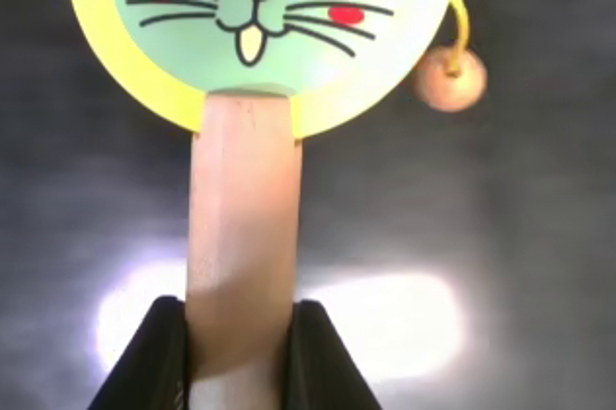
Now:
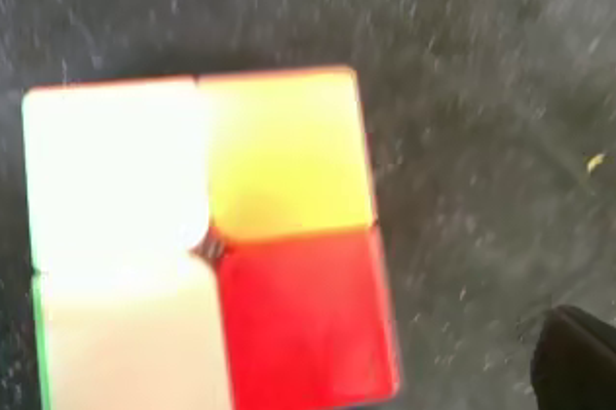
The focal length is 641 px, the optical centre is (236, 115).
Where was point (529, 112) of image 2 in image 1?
out of view
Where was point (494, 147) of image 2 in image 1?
out of view
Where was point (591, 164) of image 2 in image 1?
out of view
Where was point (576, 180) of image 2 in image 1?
out of view
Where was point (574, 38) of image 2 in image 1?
out of view
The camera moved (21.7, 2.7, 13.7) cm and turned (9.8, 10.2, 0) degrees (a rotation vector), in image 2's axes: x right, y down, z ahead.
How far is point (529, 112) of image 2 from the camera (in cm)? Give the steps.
Same point in image 1: out of view, so can't triangulate
Depth ≈ 15.9 cm
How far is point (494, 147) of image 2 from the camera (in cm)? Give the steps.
Same point in image 1: out of view, so can't triangulate
Depth ≈ 15.5 cm
